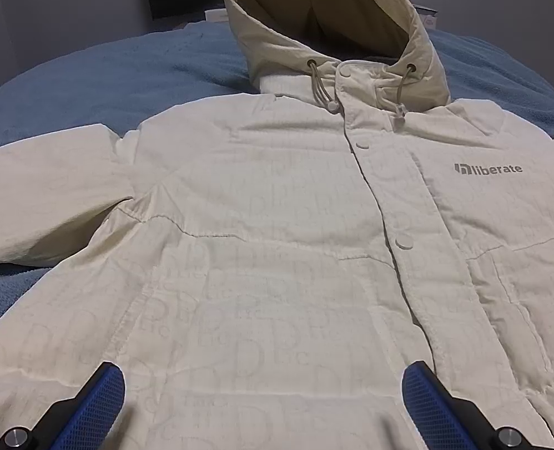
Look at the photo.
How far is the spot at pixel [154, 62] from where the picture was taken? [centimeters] Depth: 62.2 centimetres.
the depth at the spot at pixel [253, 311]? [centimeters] Its depth is about 18.1 centimetres.
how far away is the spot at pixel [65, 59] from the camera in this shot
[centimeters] Somewhere near 81.6 centimetres.
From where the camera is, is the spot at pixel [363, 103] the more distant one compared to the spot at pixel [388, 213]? yes
